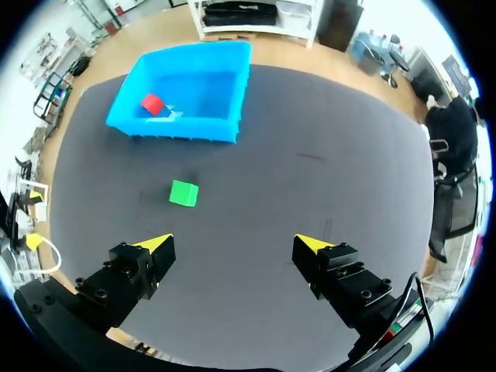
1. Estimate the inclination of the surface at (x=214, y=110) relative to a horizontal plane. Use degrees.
2 deg
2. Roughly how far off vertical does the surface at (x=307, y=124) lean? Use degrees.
90 deg
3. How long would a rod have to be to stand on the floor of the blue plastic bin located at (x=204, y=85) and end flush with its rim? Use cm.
7 centimeters
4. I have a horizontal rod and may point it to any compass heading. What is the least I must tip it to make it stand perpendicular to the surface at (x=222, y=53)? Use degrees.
4 deg
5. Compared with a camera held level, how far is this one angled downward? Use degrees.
83 deg
